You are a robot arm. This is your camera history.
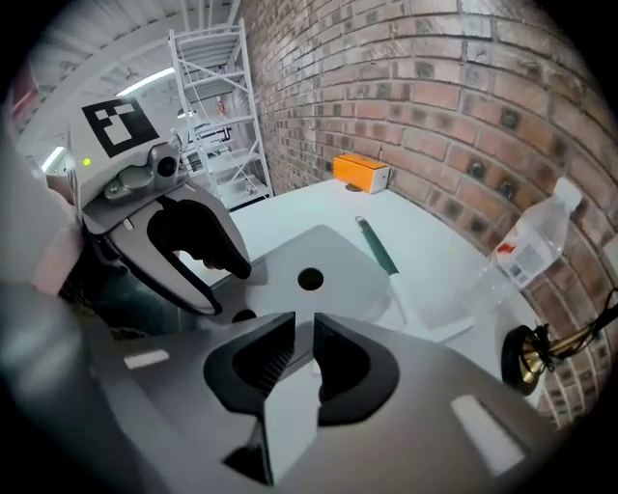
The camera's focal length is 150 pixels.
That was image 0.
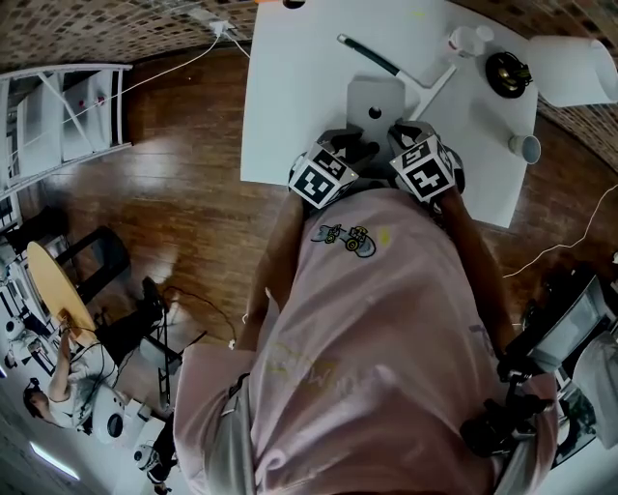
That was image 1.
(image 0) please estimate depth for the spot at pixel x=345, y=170 Around 16.6 in.
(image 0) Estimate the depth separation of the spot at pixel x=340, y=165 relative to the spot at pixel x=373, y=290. The spot at pixel x=340, y=165 sits 11.5 in further back.
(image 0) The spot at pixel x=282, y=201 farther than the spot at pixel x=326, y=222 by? Looks like 2.7 in.
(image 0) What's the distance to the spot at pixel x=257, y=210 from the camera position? It's roughly 14.7 in from the lens.
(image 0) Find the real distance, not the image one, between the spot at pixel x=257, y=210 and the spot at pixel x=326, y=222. Straight line: 7.4 in.
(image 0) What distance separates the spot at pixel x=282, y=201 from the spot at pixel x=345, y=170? Best guess: 8.7 in.
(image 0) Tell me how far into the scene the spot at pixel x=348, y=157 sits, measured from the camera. Maybe 16.5 in.
